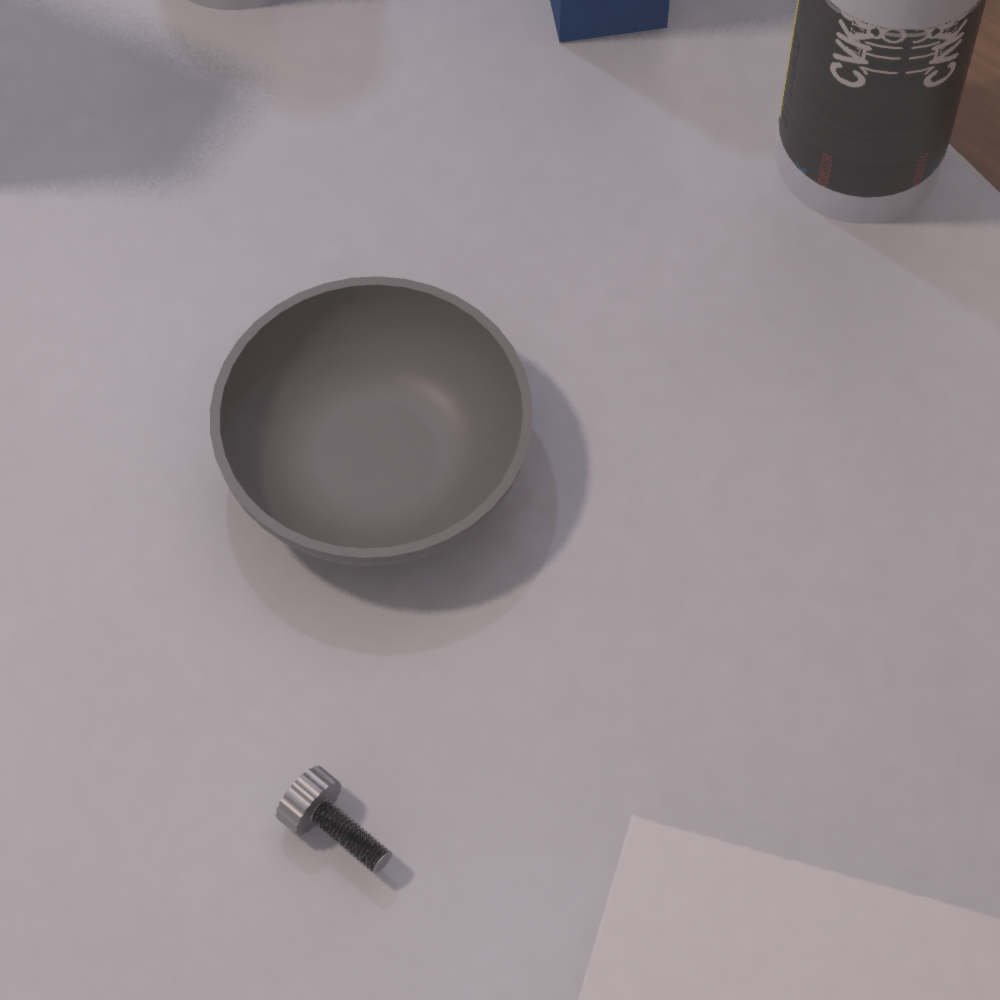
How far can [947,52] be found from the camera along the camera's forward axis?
0.756 meters

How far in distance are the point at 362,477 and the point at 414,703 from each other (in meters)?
0.075

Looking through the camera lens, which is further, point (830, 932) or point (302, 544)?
point (302, 544)

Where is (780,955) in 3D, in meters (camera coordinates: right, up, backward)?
(0.073, -0.118, -0.667)

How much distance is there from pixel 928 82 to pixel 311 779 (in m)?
0.276

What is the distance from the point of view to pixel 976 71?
86.0 cm

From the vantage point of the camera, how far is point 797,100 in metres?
0.797

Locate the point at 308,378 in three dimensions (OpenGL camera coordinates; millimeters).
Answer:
(-59, 38, -793)

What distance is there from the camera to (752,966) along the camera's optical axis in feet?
2.183

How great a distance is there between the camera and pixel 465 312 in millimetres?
778

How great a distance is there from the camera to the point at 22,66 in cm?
85.9

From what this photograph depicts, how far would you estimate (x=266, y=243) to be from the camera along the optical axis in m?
0.826

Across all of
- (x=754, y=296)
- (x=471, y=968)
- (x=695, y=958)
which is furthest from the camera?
(x=754, y=296)

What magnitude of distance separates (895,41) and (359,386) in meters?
0.193

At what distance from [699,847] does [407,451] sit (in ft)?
0.560

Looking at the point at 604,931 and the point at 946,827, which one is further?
the point at 946,827

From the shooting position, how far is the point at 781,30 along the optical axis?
0.865 meters

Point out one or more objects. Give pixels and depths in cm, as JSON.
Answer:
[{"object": "bolt", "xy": [321, 811], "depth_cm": 72.2}]
